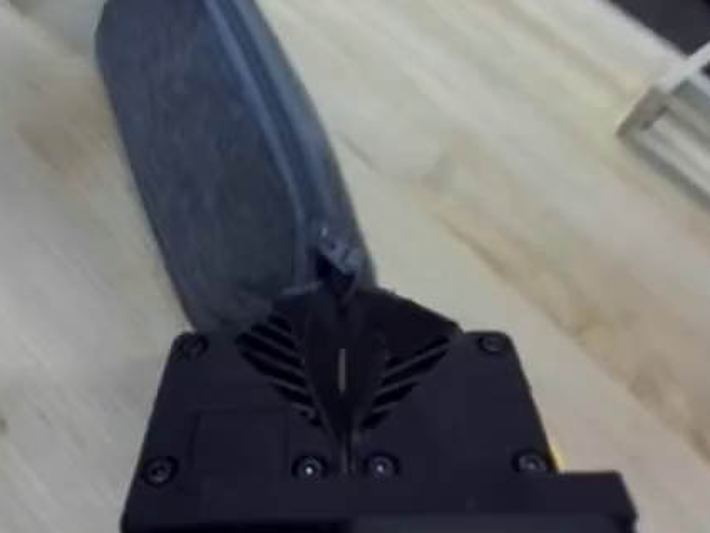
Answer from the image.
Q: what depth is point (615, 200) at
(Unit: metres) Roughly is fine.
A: 0.37 m
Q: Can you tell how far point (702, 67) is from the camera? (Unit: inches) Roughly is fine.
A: 16 in
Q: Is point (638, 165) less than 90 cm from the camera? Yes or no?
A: Yes
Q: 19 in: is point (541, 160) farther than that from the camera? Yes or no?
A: No
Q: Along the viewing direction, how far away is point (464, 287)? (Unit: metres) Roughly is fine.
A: 0.30 m
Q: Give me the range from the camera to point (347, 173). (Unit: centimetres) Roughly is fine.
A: 32 cm
